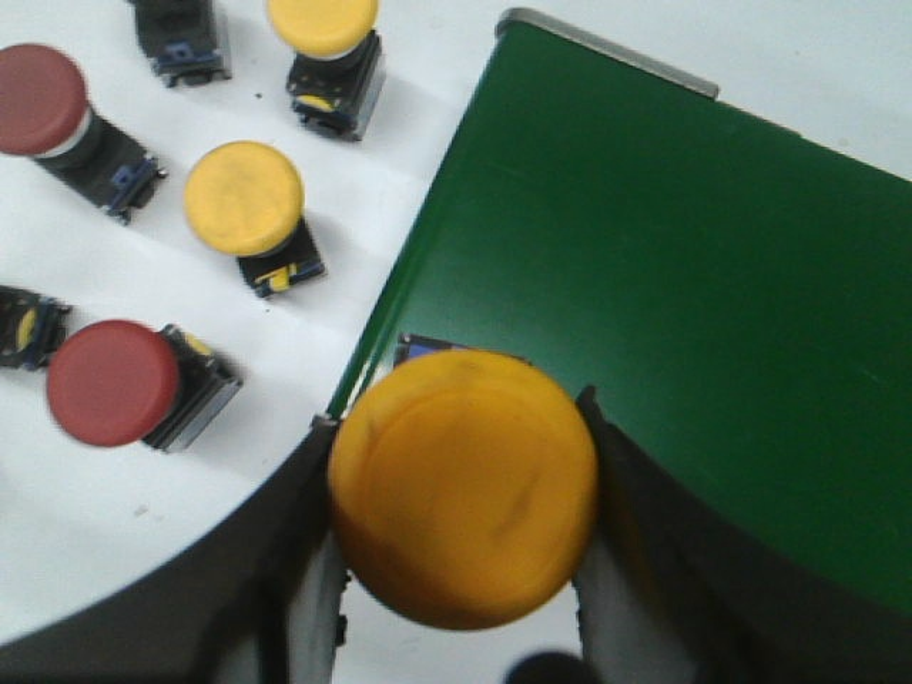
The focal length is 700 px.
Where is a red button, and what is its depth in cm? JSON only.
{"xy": [111, 374], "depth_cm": 21.3}
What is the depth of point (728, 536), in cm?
8.4
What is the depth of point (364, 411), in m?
0.10
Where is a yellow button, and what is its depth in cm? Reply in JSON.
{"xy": [242, 191], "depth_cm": 22.5}
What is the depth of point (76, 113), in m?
0.23
